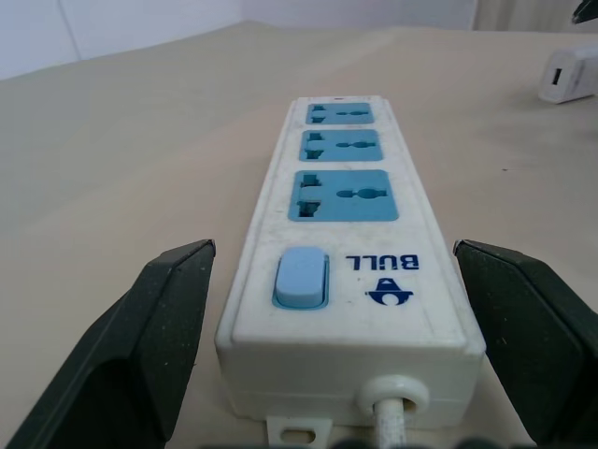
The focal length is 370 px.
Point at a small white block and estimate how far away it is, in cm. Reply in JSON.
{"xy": [568, 74], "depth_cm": 26.1}
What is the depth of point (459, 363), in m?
0.074
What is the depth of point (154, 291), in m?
0.070
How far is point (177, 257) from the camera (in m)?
0.085
